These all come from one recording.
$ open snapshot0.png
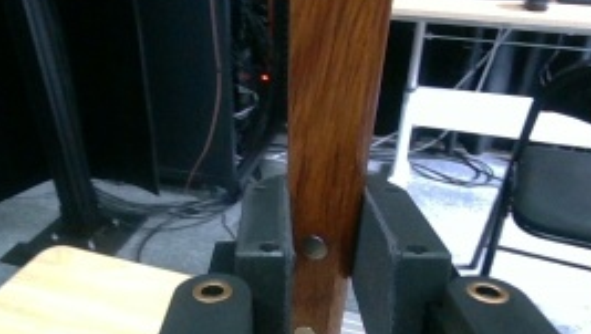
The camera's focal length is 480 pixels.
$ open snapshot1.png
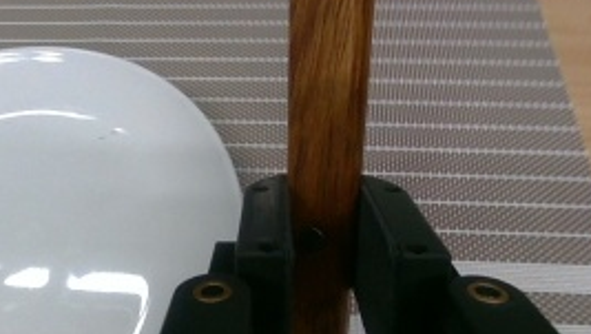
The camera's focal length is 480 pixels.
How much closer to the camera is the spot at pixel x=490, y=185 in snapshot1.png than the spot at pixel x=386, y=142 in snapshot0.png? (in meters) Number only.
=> 1.94
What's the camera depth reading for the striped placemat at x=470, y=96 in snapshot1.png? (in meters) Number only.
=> 0.23
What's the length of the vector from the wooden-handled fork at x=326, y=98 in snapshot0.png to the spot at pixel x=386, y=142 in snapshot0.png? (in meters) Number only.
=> 2.10
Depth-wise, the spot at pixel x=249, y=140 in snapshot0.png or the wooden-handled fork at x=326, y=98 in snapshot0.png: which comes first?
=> wooden-handled fork at x=326, y=98 in snapshot0.png
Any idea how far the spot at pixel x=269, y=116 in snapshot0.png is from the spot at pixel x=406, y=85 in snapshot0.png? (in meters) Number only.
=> 0.59
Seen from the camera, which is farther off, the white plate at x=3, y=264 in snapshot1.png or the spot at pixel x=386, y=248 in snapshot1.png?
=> white plate at x=3, y=264 in snapshot1.png
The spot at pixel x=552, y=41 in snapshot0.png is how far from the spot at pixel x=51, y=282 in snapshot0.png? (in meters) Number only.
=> 1.77
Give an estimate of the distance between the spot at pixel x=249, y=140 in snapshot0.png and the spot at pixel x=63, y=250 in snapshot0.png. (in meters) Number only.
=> 1.41
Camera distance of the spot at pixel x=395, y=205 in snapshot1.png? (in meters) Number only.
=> 0.09
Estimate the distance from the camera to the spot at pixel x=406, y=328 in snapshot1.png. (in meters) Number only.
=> 0.08
